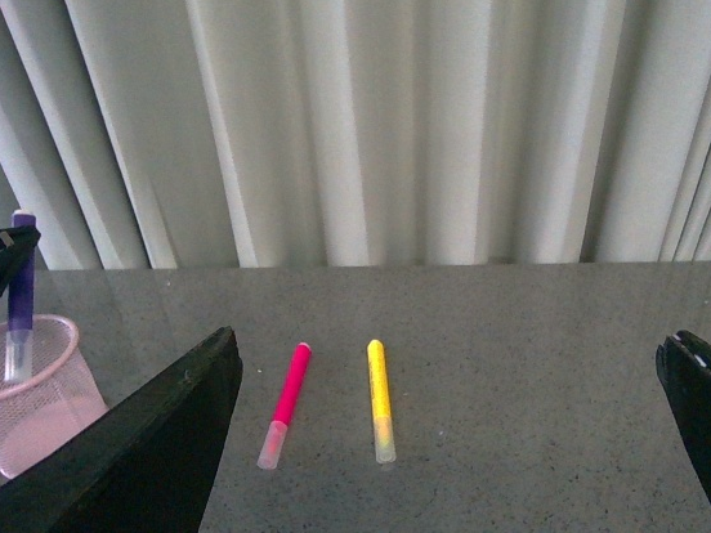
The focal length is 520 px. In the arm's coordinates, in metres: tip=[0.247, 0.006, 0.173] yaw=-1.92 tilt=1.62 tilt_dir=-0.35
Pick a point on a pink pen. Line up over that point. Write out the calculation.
Pink pen: pixel (268, 456)
Where the gripper would land: below the image
Offset right in the image ≈ -0.121 m
Offset up in the image ≈ 0.201 m
Image right, in the arm's axes = (cos(yaw), sin(yaw)) = (cos(-1.92), sin(-1.92)) = (-0.342, -0.940)
Image up, in the arm's axes = (-sin(yaw), cos(yaw)) = (0.940, -0.342)
Move = offset right · image right + offset up · image up = -0.121 · (-0.342, -0.940) + 0.201 · (0.940, -0.342) = (0.230, 0.045) m
Goal = tip + move = (0.247, 0.006) + (0.230, 0.045) = (0.477, 0.051) m
Distance to move = √(0.230² + 0.045²) = 0.234 m
Lined up before the move (within 0.02 m)? 0.234 ≥ 0.02, so no
